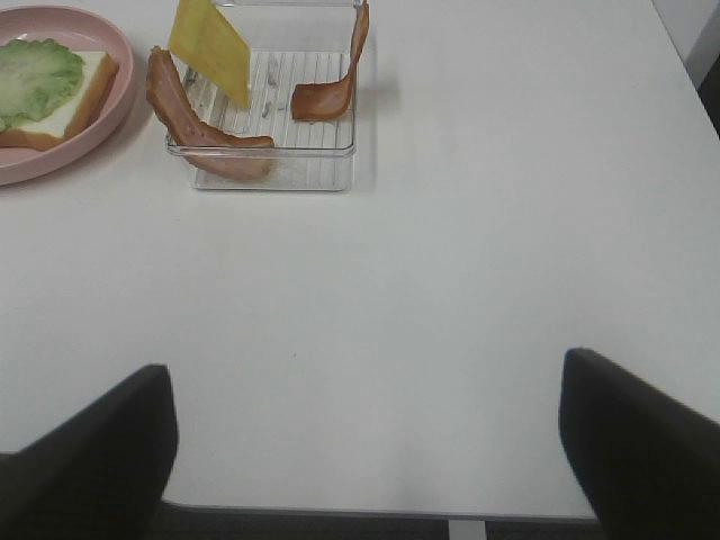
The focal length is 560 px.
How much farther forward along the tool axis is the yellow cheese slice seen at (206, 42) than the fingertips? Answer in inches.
15.2

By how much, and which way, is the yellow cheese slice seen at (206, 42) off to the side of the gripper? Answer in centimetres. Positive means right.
-11.5

